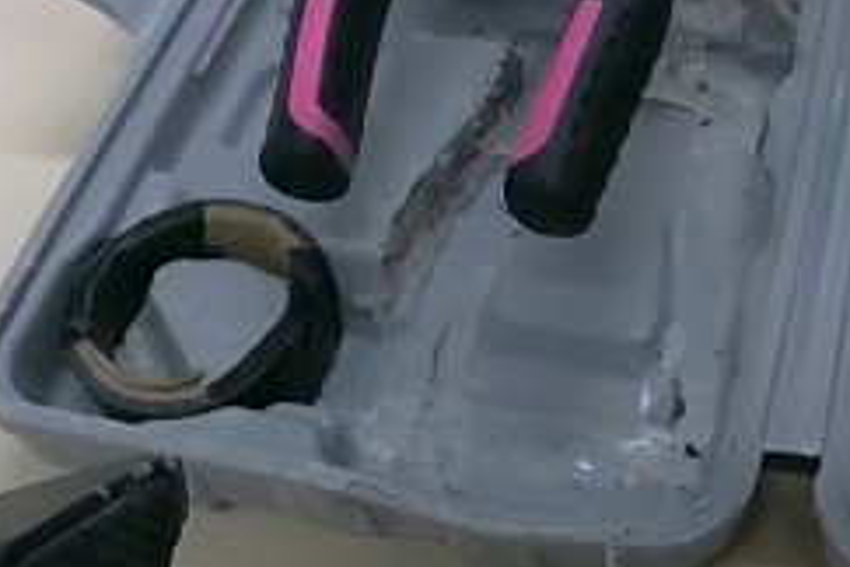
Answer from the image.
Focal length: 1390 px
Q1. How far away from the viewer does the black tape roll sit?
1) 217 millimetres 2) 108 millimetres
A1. 1)

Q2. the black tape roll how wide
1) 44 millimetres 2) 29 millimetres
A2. 1)

